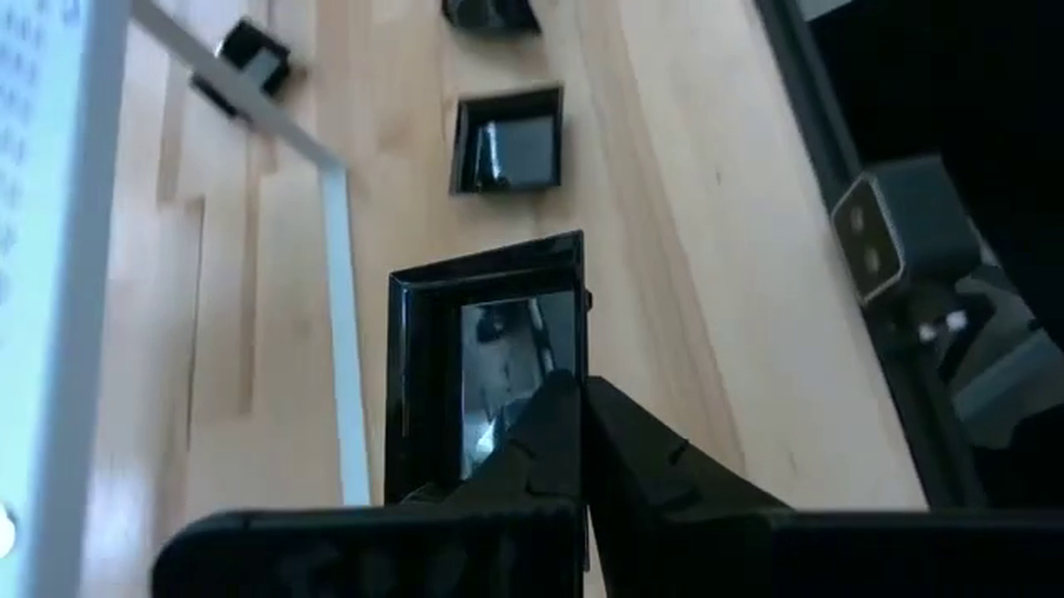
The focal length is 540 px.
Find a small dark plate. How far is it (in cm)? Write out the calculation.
Pixel: (507, 130)
Edge pixels: (456, 140), (561, 140)
Apparent size = 561 - 456 = 105 px
Real size ≈ 6.0 cm
Depth = focal length · real size / apparent size = 540 · 6.0 / 105 = 30.9 cm
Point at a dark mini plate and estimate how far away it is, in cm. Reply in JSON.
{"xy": [489, 308], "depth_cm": 13.1}
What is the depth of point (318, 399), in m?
0.298
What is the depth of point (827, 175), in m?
0.256
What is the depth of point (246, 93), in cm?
26.4
